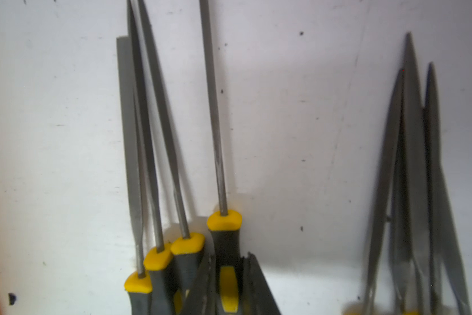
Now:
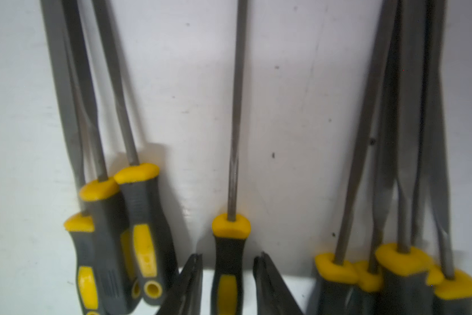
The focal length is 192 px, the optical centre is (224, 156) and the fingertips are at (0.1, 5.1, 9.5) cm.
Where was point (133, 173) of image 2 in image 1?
[186, 246]
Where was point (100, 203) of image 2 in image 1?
[160, 272]
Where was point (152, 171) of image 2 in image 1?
[201, 242]
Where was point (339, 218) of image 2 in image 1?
[363, 285]
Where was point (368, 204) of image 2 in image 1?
[389, 273]
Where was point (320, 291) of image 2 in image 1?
out of view
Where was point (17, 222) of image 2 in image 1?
[78, 278]
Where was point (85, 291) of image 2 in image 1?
out of view
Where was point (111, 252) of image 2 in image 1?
[165, 312]
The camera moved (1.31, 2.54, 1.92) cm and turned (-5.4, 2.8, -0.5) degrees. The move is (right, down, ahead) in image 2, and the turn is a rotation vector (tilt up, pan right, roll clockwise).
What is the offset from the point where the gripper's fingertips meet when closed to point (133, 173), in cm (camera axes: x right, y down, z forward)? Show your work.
Match in image 1: (186, 246)
Lens distortion: small, but non-square pixels can throw off triangulation
Depth by eye ~ 7.6 cm
Right of the camera = (x - centre x) * depth / focal length = (133 - 224) * 7.6 / 192 = -3.6 cm
Down from the camera = (y - centre y) * depth / focal length = (173 - 156) * 7.6 / 192 = 0.7 cm
From the fingertips = (right, down, depth) - fingertips = (-3.6, 0.7, 7.6) - (0.1, 5.1, 9.5) = (-3.7, -4.4, -1.9) cm
Between the fingers? no
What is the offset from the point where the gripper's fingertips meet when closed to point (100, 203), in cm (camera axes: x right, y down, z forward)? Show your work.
Match in image 1: (160, 272)
Lens distortion: small
Without the rotation = (160, 272) rotated by (5.4, -2.8, 0.5) degrees = (152, 250)
Disparity in x = 152 - 100 = 52 px
Pixels from centre = 152 - 224 = -72 px
Depth = (focal length * move right - pixels from centre * move ahead) / disparity = (192 * 1.31 - (-72) * 1.92) / 52 = (251.52 - (-138.24)) / 52 = 389.76 / 52 = 7.5 cm
Right of the camera = (x - centre x) * depth / focal length = (100 - 224) * 7.5 / 192 = -4.8 cm
Down from the camera = (y - centre y) * depth / focal length = (203 - 156) * 7.5 / 192 = 1.8 cm
From the fingertips = (right, down, depth) - fingertips = (-4.8, 1.8, 7.5) - (0.1, 5.1, 9.5) = (-4.9, -3.3, -2.0) cm
Between the fingers? no
